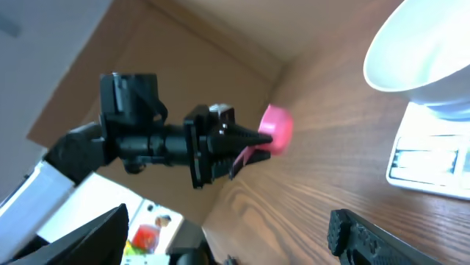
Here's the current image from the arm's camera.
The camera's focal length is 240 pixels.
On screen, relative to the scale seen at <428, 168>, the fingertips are lower.
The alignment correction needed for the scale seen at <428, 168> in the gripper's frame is 21 cm right and 7 cm down.
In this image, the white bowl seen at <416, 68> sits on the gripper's right.
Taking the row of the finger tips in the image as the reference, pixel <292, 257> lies below it.
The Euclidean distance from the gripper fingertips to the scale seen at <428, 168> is 27 cm.
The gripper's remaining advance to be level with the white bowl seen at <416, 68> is 23 cm.
